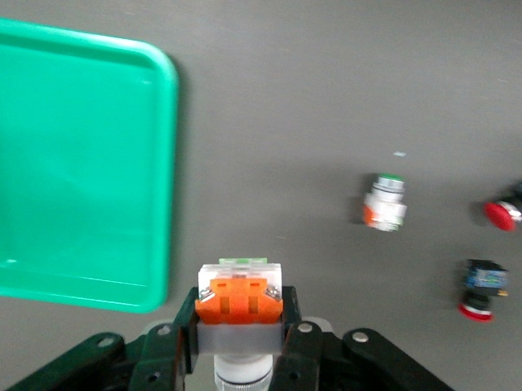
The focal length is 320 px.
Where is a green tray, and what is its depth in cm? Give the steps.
Location: (90, 99)
Endpoints: (76, 304), (89, 34)
Size in pixels = sqrt((89 - 76)^2 + (304 - 34)^2) = 270 px
Real size: about 32.8 cm
Distance from the camera = focal length * real size / size in pixels = 320 * 32.8 / 270 = 38.9 cm
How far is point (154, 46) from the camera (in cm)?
31.7
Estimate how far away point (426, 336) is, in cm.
45.7
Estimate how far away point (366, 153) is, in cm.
37.3
